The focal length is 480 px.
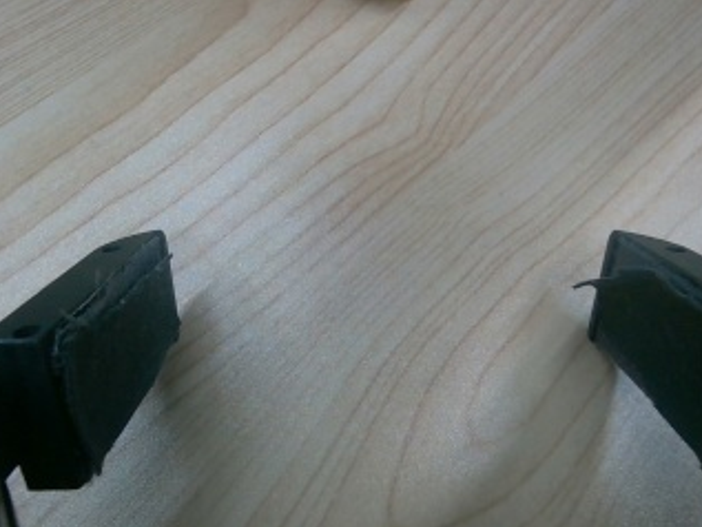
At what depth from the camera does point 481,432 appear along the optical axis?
9.6cm

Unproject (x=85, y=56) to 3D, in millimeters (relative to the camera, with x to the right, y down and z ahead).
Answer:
(-76, -59, 135)

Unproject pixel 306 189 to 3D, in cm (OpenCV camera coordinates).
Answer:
(-1.1, -1.8, 11.8)

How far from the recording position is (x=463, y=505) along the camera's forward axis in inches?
3.59

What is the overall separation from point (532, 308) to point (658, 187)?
48mm

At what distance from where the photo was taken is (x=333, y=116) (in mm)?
127

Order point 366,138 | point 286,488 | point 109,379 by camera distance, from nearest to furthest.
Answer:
point 109,379 → point 286,488 → point 366,138

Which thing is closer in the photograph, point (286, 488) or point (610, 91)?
point (286, 488)

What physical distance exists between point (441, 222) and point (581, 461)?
0.058 metres

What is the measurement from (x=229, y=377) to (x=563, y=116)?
0.350 ft

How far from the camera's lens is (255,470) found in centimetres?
9.3

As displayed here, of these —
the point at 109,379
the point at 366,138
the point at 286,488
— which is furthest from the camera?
the point at 366,138

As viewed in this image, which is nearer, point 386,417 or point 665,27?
point 386,417

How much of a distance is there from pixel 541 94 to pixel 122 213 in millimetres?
113

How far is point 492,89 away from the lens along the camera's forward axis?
13.1cm

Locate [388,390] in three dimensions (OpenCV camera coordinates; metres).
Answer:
(0.008, 0.026, 0.099)

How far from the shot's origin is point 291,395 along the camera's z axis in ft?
0.324

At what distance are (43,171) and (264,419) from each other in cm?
8.4

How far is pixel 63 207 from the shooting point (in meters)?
0.116

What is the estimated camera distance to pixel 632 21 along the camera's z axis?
0.464 feet

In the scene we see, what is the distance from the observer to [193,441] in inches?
3.76

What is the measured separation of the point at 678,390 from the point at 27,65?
0.171 meters
